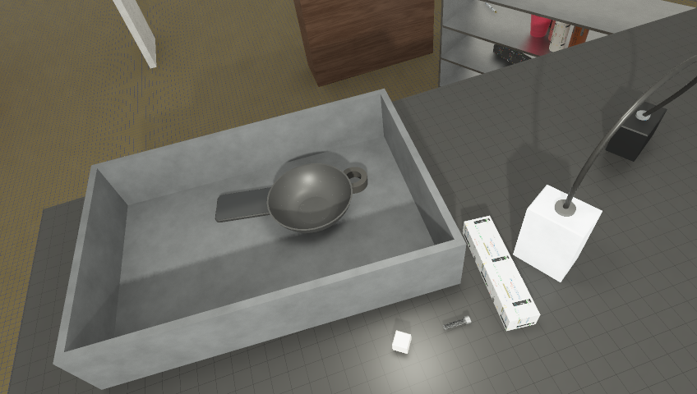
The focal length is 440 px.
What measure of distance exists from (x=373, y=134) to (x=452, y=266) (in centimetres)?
39.1

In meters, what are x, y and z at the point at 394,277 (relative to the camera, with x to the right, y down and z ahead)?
(0.069, 0.122, 0.657)

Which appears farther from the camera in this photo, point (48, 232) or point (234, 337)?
point (48, 232)

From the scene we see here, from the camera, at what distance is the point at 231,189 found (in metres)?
0.928

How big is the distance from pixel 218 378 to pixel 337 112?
535 millimetres

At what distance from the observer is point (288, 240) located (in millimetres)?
825

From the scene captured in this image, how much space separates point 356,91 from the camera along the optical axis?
2.486 metres

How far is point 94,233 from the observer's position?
77.0cm

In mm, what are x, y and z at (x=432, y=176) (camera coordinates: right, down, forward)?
(171, -43, 885)

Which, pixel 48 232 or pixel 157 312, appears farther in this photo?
pixel 48 232

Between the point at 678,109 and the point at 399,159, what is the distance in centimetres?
60.3

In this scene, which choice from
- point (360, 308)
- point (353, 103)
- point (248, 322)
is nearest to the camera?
point (248, 322)

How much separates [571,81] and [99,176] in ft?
3.418

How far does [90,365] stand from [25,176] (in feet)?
7.408

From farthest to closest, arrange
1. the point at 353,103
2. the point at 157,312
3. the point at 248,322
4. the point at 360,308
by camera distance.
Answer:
1. the point at 353,103
2. the point at 157,312
3. the point at 360,308
4. the point at 248,322

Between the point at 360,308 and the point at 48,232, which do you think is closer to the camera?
the point at 360,308

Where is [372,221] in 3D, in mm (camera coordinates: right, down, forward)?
(46, 46, 828)

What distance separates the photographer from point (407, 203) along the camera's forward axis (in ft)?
2.769

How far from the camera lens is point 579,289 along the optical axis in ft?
2.284

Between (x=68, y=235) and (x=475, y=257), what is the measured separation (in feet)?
2.672

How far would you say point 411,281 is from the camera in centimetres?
68.1

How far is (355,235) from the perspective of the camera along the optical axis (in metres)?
0.812

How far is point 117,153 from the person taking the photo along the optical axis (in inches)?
94.59
